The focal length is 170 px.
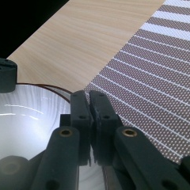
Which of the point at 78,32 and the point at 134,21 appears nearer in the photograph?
the point at 134,21

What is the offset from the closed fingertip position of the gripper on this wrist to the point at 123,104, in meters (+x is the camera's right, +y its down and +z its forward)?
(0.032, 0.002, 0.051)

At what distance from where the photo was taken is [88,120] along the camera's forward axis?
78 millimetres

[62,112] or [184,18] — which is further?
[184,18]

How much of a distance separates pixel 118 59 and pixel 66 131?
14.0cm

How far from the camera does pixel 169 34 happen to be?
19.2cm

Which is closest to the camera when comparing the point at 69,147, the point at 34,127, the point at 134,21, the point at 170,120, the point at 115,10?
the point at 69,147

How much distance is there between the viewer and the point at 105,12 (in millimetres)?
253

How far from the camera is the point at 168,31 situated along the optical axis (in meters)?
0.195

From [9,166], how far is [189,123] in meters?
0.131

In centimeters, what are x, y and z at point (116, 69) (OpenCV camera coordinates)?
(2.2, -2.7, 18.8)

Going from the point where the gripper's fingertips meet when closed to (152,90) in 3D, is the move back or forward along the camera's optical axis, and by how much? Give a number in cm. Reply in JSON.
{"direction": "forward", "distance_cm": 5.0}

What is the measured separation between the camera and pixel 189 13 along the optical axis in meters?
0.200

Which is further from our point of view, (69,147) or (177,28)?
(177,28)

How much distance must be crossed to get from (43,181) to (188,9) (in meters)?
0.228

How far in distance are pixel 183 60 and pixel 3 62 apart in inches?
6.39

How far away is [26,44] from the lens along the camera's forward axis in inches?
10.89

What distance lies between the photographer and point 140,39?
202 millimetres

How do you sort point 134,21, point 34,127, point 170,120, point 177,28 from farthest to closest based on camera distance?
point 134,21 → point 177,28 → point 34,127 → point 170,120

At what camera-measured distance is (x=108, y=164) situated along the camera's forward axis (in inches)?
3.18

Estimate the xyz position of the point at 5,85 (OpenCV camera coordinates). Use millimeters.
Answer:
(-76, -8, 139)

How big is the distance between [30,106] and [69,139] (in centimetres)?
11.2

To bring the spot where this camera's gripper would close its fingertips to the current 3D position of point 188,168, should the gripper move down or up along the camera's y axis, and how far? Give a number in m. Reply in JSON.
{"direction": "down", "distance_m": 0.016}

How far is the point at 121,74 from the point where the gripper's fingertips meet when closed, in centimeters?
8.2

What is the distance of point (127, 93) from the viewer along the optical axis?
0.552 ft

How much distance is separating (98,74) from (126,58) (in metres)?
0.035

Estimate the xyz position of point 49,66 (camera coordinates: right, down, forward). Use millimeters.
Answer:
(-62, -38, 226)
